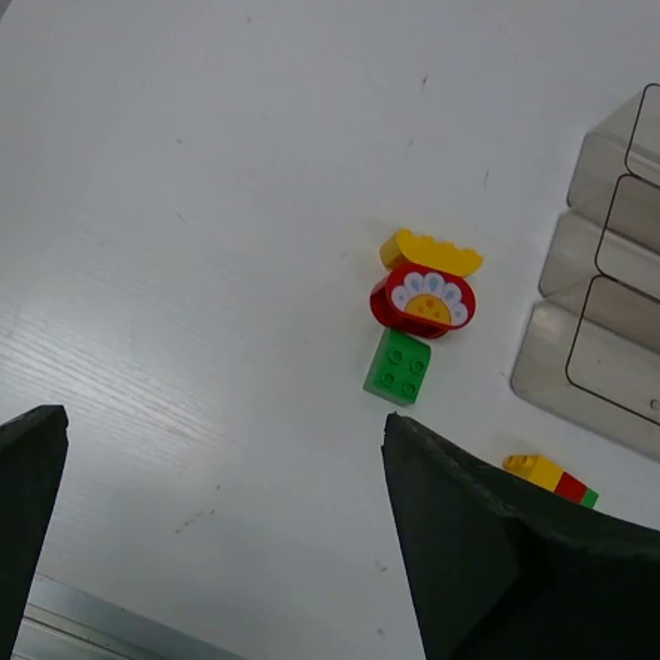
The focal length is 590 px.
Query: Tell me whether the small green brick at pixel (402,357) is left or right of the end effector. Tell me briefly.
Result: Easy: right.
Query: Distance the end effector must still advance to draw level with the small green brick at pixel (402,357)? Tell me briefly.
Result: That'd be 16 cm.
